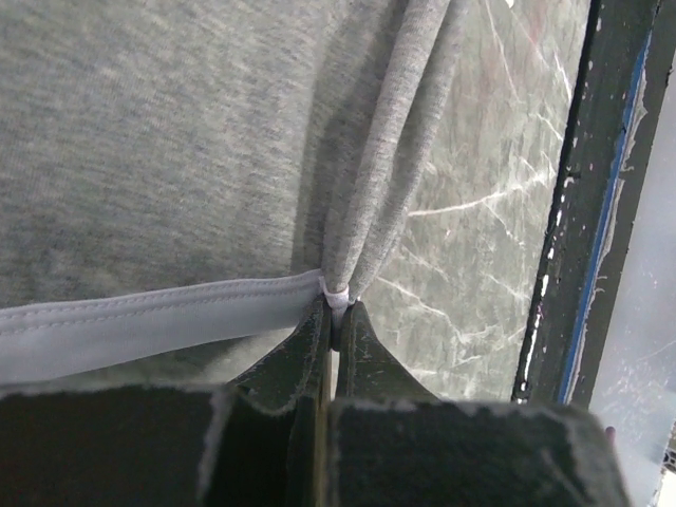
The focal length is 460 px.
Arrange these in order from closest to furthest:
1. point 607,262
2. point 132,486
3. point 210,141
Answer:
point 132,486
point 210,141
point 607,262

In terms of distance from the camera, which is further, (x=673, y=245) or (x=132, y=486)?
(x=673, y=245)

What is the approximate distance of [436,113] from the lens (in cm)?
17.0

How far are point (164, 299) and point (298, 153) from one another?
2.28 inches

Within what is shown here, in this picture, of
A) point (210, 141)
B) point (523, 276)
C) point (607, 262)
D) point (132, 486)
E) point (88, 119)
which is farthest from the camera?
point (607, 262)

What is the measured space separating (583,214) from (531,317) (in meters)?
0.07

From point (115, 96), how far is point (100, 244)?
35 millimetres

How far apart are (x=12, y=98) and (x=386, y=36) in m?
0.11

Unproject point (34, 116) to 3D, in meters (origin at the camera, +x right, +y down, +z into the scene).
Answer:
(-0.063, -0.028, 0.097)

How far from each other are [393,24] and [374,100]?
2.6cm

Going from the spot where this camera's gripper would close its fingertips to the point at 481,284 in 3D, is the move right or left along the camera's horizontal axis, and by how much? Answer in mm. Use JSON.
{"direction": "right", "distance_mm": 70}

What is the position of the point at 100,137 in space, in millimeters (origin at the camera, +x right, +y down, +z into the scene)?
(-54, -26, 106)

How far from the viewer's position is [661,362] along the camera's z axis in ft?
1.62

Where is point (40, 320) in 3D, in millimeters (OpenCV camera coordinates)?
(-68, 15, 107)

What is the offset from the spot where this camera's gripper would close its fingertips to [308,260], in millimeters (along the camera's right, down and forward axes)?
(-12, -16, 5)

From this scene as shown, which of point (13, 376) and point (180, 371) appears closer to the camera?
point (13, 376)

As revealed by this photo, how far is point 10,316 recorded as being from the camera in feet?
0.34

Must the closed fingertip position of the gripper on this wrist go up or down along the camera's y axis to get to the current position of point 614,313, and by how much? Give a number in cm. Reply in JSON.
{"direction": "down", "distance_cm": 2.9}

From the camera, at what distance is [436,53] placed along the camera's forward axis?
163 millimetres

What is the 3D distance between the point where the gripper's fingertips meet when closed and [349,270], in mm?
13

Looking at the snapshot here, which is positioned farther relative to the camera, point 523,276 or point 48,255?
point 523,276

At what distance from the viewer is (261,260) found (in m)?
0.14

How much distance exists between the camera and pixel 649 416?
51.6 cm

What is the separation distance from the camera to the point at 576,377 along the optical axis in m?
0.32

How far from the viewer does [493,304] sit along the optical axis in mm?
237

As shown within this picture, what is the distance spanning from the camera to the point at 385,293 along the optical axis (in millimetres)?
182
